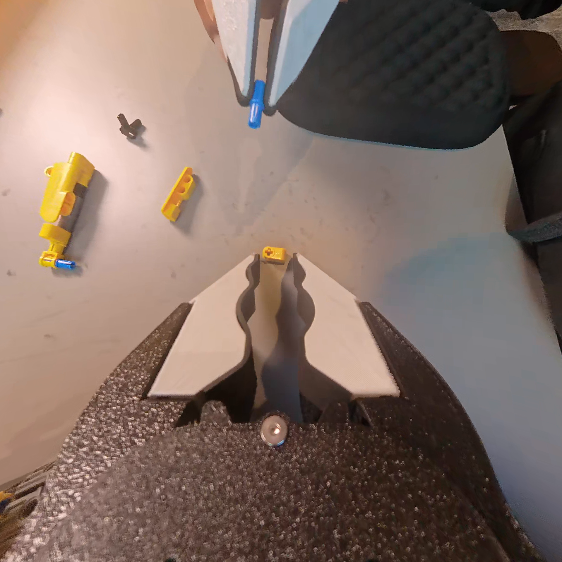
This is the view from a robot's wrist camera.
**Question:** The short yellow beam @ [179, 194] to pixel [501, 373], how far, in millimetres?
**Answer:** It's about 237 millimeters.

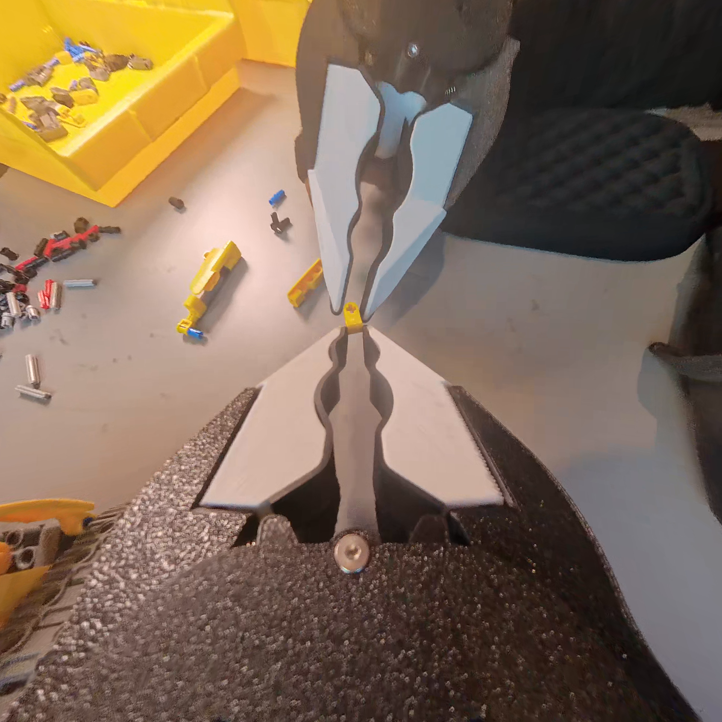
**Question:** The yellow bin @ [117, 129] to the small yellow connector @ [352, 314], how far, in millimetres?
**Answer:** It's about 240 millimeters.

